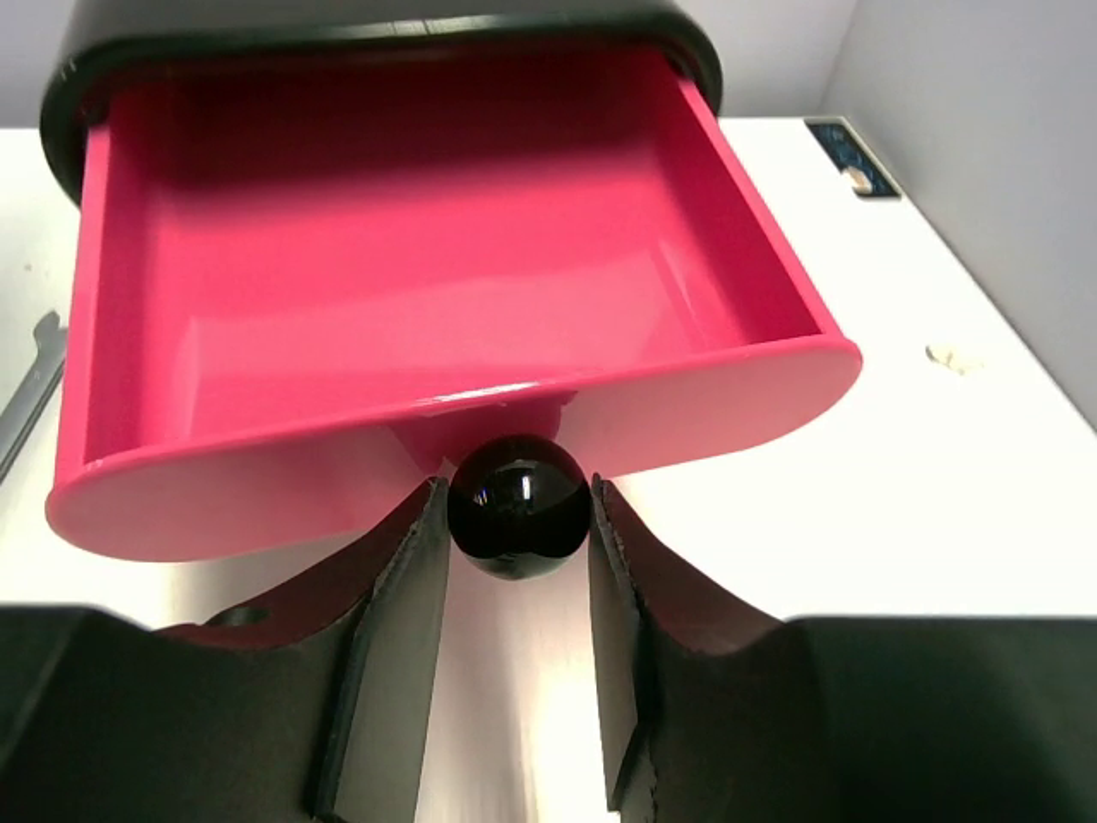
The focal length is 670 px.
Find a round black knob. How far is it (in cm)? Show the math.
Position in the image: (520, 492)
Opposite edges: (519, 436), (519, 578)
Size in the image = 578 - 436 = 142 px
Physical size ~ 2.8 cm
Distance from the camera = focal length * physical size / size in the image = 670 * 2.8 / 142 = 13.2 cm
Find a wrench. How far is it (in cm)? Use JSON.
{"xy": [28, 402], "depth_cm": 31.6}
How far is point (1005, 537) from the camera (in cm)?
30.0
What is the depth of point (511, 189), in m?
0.212
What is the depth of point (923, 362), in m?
0.369
